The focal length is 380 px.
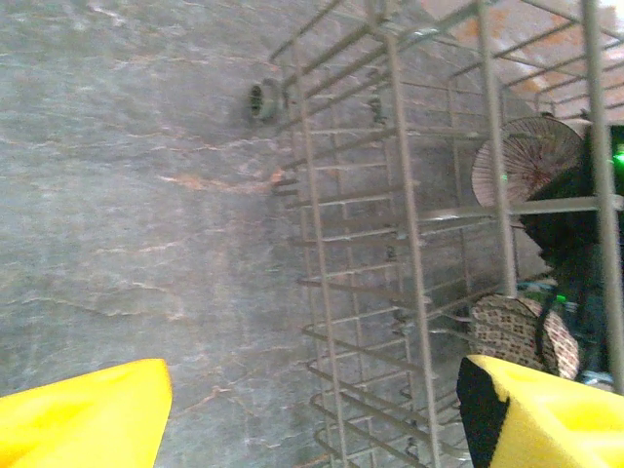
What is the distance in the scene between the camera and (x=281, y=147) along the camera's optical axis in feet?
1.121

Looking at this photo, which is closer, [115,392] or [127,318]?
[115,392]

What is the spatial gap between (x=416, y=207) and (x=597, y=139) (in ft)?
1.014

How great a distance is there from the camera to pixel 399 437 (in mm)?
388

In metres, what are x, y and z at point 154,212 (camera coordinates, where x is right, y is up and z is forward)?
(-0.111, 0.017, 0.279)

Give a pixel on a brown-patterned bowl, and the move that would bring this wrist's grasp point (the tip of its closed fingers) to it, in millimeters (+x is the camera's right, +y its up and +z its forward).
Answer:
(507, 331), offset (203, -63, 295)

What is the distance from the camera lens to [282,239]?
338 mm

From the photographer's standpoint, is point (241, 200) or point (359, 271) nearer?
point (241, 200)

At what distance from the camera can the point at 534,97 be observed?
22.39 inches

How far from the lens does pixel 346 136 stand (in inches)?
15.13

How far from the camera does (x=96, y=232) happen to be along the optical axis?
257mm

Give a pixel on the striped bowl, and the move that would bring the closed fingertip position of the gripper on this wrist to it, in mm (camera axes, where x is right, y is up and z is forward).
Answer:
(530, 156), offset (242, 120, 321)

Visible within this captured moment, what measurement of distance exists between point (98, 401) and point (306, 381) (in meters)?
0.295

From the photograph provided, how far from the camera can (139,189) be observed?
27.4cm

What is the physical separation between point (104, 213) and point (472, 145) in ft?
1.455

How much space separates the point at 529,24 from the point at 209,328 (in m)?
0.503

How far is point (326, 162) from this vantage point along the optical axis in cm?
36.9

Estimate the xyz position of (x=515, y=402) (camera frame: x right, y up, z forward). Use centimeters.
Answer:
(3.7, -3.0, 6.8)

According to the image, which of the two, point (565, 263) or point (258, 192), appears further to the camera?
point (258, 192)
